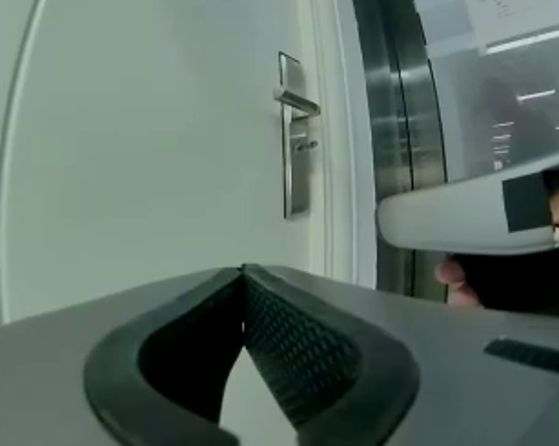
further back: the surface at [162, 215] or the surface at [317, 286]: the surface at [162, 215]
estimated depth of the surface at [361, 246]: 671 mm
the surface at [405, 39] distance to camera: 755 mm
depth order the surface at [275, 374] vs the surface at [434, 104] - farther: the surface at [434, 104]
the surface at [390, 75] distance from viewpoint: 774 mm
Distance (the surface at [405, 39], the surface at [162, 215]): 931 mm
